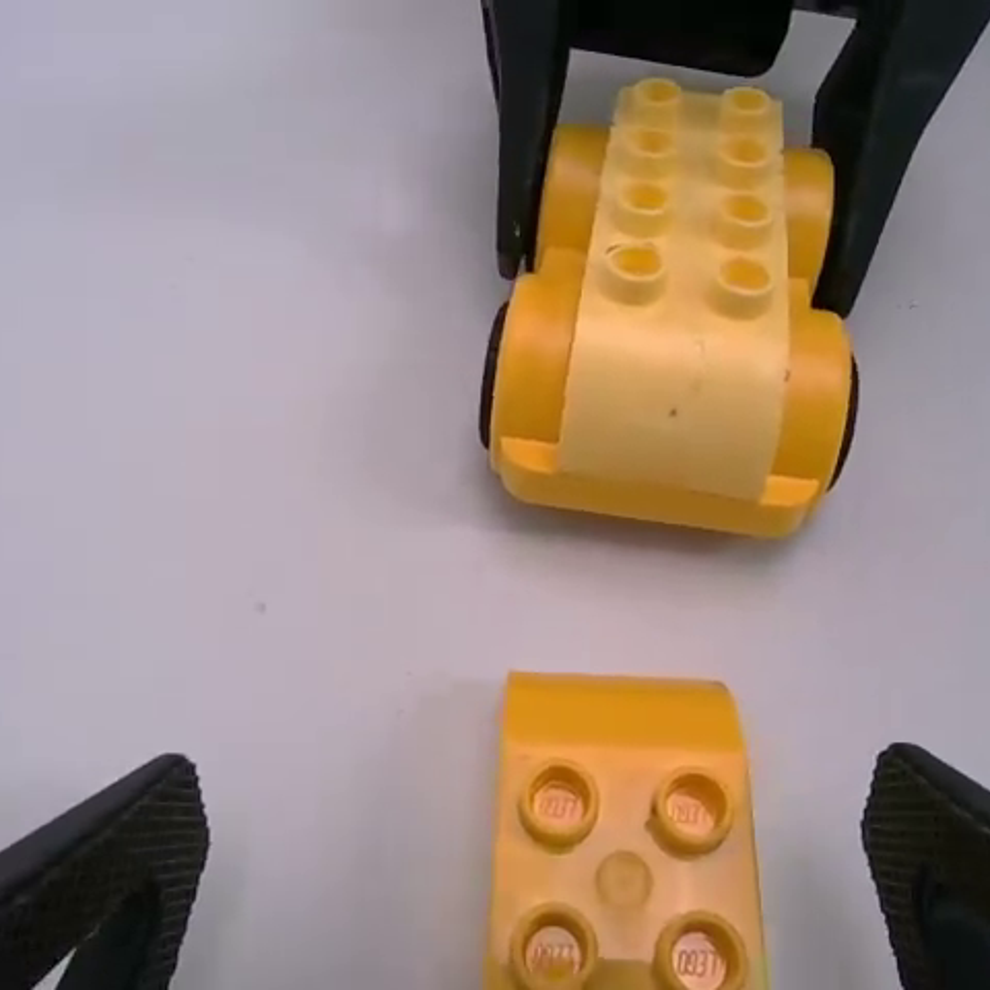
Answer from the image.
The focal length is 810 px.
Prompt: does the gripper need to shift left to line up with the orange block
Response: no

Prompt: is the yellow car left of the jaws
Response: no

Prompt: which way to nudge the arm for the loose orange brick, left or right
Response: right

Prompt: What is the forward (approach-axis) distance from the jaw tips to the yellow car, in inches? Leave out the unit.
Response: 1.8

Prompt: Tell me whether the hand should shift up or down, as the wrist camera sees it, to point at the yellow car.
Response: up

Prompt: The orange block — depth, in inches? Leave out the unit.
Response: 3.6

